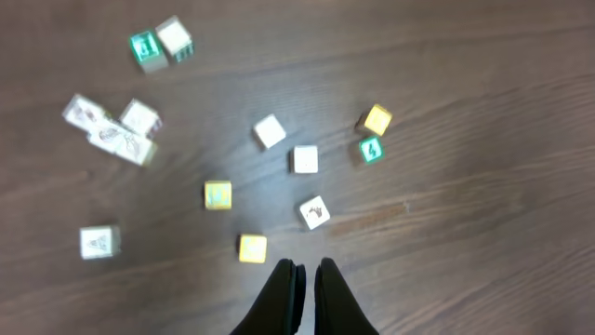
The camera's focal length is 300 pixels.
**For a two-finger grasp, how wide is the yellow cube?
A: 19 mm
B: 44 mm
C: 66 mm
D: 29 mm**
D

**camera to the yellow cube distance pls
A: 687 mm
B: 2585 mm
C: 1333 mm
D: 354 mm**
D

